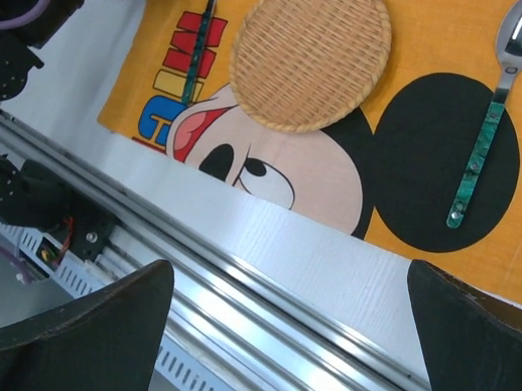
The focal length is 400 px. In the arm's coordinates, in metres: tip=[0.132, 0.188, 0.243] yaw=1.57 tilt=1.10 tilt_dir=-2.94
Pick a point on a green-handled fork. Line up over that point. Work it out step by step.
Green-handled fork: pixel (206, 16)
Spot straight below the gripper: (385, 281)
Gap right in the picture ≈ -0.202 m
Gap up in the picture ≈ 0.320 m
Picture right, in the arm's axes = (cos(yaw), sin(yaw)) = (cos(1.57), sin(1.57)) = (0.001, 1.000)
Picture up, in the arm's axes = (-sin(yaw), cos(yaw)) = (-1.000, 0.001)
Move = gap right × picture right + gap up × picture up = -0.202 × (0.001, 1.000) + 0.320 × (-1.000, 0.001) = (-0.320, -0.202) m
Target = tip + move = (0.132, 0.188) + (-0.320, -0.202) = (-0.188, -0.014) m
Length of the move = √((-0.320)² + (-0.202)²) = 0.378 m
Lined up to begin with (within 0.02 m)? 0.378 ≥ 0.02, so no
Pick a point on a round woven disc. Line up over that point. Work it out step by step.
Round woven disc: pixel (311, 48)
Spot straight below the gripper: (385, 281)
Gap right in the picture ≈ -0.068 m
Gap up in the picture ≈ 0.248 m
Picture right, in the arm's axes = (cos(yaw), sin(yaw)) = (cos(1.57), sin(1.57)) = (0.001, 1.000)
Picture up, in the arm's axes = (-sin(yaw), cos(yaw)) = (-1.000, 0.001)
Move = gap right × picture right + gap up × picture up = -0.068 × (0.001, 1.000) + 0.248 × (-1.000, 0.001) = (-0.248, -0.068) m
Target = tip + move = (0.132, 0.188) + (-0.248, -0.068) = (-0.116, 0.120) m
Length of the move = √((-0.248)² + (-0.068)²) = 0.257 m
Lined up to begin with (within 0.02 m)? 0.257 ≥ 0.02, so no
